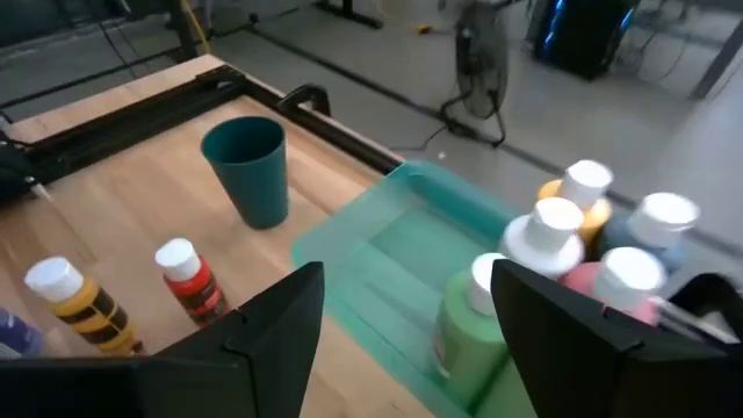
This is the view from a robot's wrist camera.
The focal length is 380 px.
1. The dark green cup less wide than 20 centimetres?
yes
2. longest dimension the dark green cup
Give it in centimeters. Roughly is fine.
approx. 12 centimetres
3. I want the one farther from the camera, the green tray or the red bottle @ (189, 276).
the green tray
